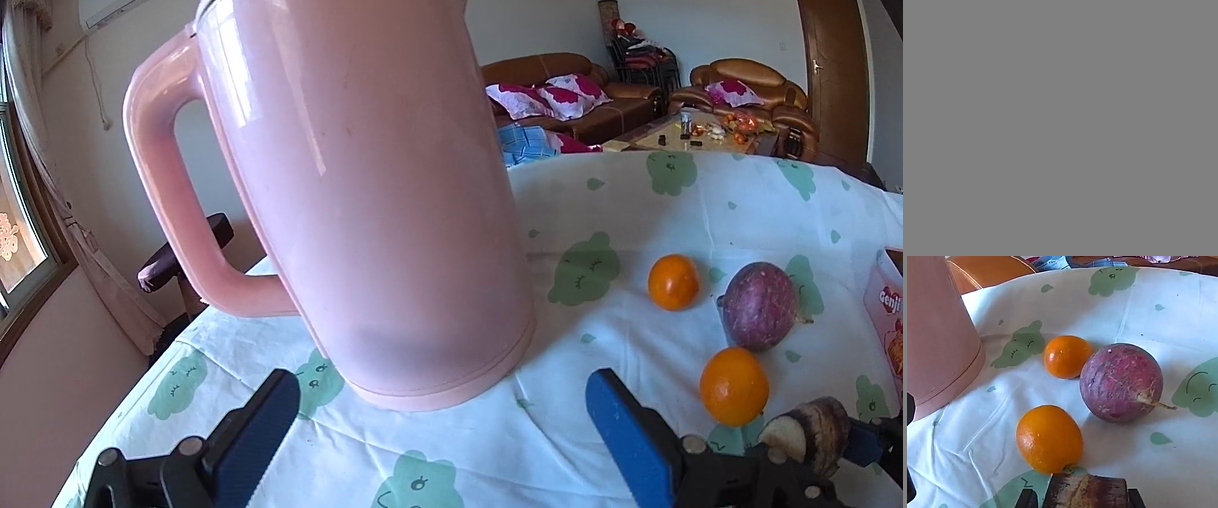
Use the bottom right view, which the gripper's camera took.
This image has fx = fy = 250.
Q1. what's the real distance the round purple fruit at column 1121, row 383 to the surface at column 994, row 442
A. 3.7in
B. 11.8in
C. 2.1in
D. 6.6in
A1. A. 3.7in

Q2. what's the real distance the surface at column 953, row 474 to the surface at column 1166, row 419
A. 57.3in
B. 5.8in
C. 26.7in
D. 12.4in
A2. B. 5.8in

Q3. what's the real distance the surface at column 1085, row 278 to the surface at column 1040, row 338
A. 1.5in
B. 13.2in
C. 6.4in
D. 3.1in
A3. D. 3.1in

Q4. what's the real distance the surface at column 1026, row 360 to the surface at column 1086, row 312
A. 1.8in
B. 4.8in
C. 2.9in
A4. C. 2.9in

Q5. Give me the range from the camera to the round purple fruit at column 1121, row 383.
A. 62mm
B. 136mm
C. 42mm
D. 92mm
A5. B. 136mm

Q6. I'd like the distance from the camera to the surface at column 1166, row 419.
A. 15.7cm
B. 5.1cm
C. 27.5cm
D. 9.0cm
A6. A. 15.7cm

